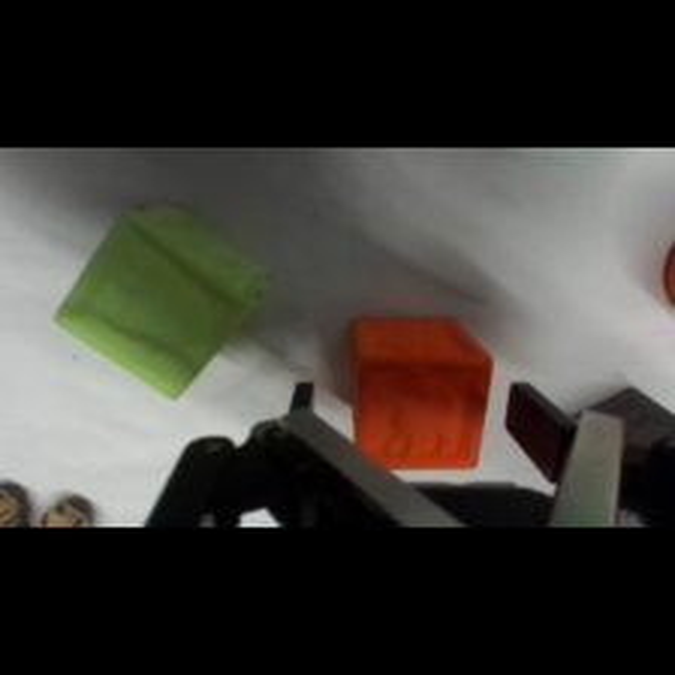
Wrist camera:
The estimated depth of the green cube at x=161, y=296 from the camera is 13.4 centimeters.
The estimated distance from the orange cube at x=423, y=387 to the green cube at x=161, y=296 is 10.7 centimeters.
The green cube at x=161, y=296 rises 5.2 centimeters from the work surface.
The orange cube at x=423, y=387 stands 5.2 centimeters high.
